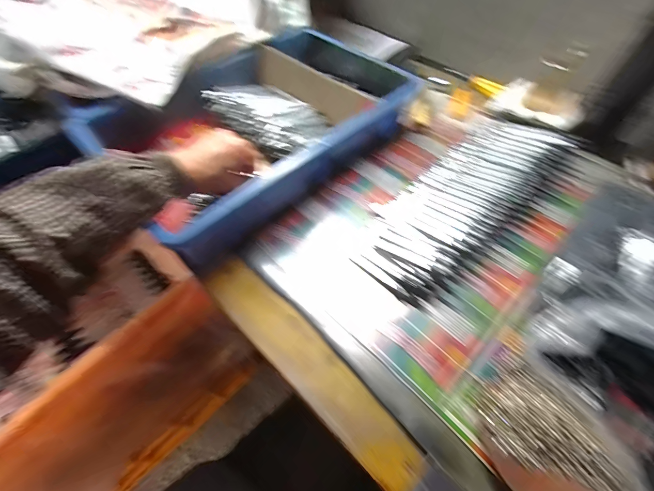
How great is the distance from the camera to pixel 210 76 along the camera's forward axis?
482 millimetres

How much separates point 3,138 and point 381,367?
3.065 ft

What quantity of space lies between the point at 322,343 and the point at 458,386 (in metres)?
0.138

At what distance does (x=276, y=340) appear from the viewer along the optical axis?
0.317 meters

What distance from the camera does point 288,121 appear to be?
0.456m

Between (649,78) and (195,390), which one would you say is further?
(195,390)

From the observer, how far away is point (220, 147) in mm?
352

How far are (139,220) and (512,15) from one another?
735mm

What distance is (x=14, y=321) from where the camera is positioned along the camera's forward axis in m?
0.235

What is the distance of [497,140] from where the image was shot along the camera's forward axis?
18.85 inches

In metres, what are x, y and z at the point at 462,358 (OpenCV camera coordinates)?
(0.140, 0.117, 0.310)

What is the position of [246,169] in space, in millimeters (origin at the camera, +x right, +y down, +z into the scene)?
(-107, -101, 397)

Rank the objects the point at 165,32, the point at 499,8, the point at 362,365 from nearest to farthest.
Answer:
the point at 362,365 → the point at 165,32 → the point at 499,8

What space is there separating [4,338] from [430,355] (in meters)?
0.368

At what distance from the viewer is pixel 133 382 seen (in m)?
0.523

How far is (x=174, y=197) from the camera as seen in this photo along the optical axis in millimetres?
312

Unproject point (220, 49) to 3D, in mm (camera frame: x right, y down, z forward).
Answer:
(-167, -307, 466)

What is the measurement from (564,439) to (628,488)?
4.5 centimetres

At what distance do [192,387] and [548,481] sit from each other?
0.647 meters

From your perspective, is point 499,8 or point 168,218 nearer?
point 168,218

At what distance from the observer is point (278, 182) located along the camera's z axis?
35.3 centimetres

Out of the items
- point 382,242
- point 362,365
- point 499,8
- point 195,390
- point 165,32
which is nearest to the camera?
point 362,365

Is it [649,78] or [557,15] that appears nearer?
[649,78]
